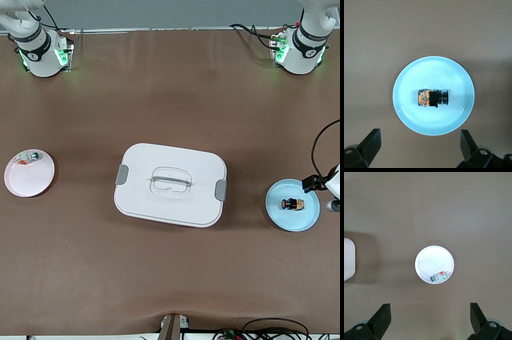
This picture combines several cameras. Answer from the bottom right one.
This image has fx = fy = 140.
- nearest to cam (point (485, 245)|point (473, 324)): Point (473, 324)
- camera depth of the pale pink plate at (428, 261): 65.6 cm
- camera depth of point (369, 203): 65.0 cm
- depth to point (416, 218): 63.7 cm
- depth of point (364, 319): 73.5 cm
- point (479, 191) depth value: 59.1 cm
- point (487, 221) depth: 60.5 cm
